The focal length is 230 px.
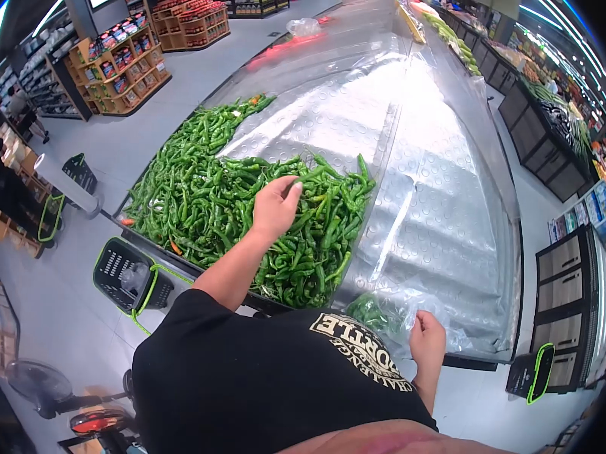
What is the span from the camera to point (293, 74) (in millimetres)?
726

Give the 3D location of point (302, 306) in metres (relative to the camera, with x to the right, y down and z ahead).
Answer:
(0.000, 0.198, 0.557)

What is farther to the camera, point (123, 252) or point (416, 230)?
point (123, 252)

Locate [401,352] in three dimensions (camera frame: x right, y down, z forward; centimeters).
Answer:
(25.1, 31.0, 48.4)

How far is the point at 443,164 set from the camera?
1.782 ft

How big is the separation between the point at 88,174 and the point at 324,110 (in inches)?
93.65

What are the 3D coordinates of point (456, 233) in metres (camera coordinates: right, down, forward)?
(0.434, 0.021, 0.554)

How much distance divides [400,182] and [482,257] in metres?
0.354

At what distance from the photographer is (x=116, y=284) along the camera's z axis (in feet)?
3.916

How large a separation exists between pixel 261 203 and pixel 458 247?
539mm

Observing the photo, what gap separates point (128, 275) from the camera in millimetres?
1201

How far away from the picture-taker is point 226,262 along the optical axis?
0.413 meters

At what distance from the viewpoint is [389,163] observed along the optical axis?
562 millimetres

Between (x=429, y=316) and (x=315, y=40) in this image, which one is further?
(x=315, y=40)

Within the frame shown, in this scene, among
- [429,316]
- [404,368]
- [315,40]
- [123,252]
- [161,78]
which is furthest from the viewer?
[161,78]

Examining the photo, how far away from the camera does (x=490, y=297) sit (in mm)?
544

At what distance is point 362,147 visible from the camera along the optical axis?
0.568 meters

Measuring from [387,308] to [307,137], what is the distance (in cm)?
46.7

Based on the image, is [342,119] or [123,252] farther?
[123,252]

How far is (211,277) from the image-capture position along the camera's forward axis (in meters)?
0.403

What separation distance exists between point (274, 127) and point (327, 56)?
40.2 centimetres

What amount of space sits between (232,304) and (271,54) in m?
1.202

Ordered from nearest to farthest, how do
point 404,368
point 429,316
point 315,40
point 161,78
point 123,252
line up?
point 429,316 < point 404,368 < point 315,40 < point 123,252 < point 161,78
